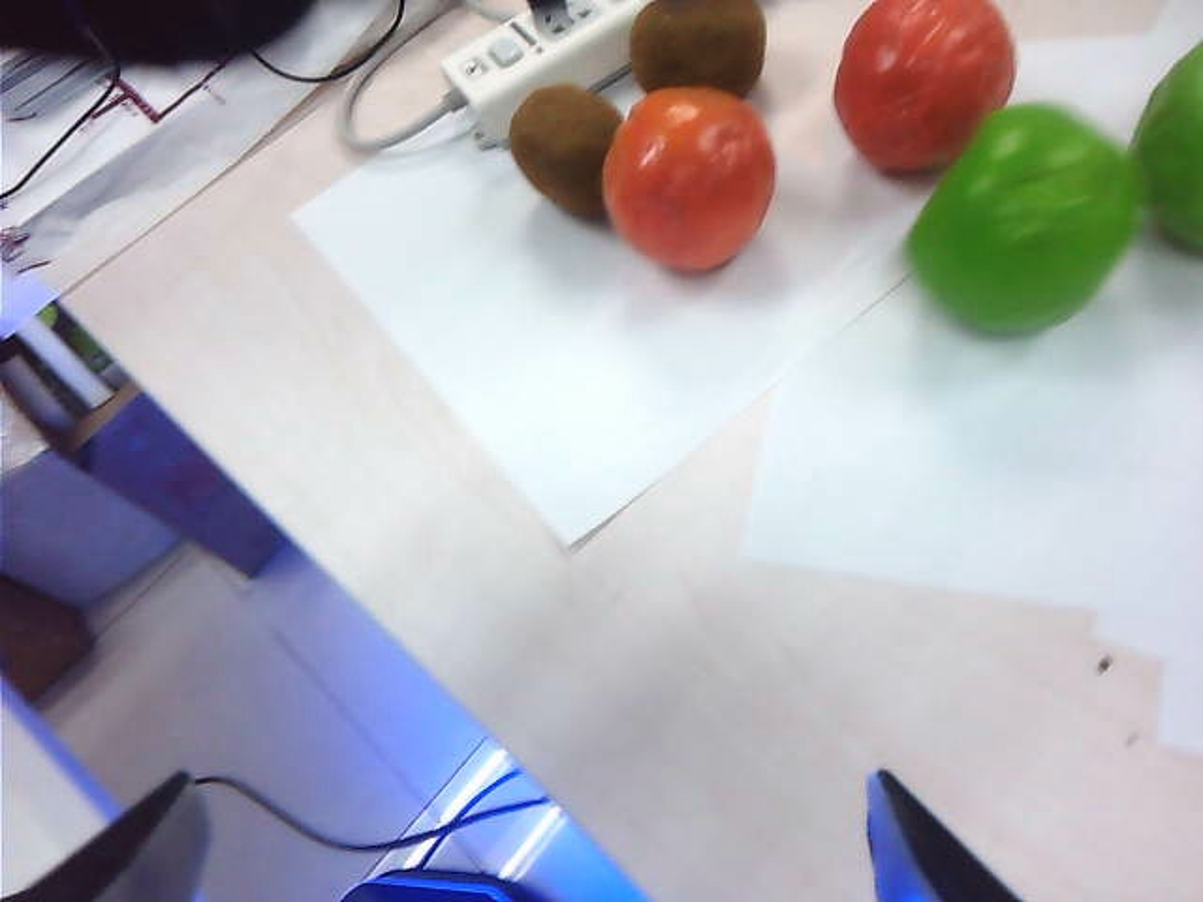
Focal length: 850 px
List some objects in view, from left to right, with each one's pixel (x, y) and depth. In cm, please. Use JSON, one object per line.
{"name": "brown kiwi", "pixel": [561, 136], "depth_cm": 40.2}
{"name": "white paper sheet", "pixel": [587, 369], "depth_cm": 39.5}
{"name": "red tomato", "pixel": [688, 179], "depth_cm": 35.0}
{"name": "brown kiwi", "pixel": [720, 44], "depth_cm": 42.7}
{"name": "red tomato", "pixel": [916, 79], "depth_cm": 35.3}
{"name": "green apple", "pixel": [1040, 207], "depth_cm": 29.8}
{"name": "white paper sheet", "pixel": [1059, 466], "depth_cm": 31.7}

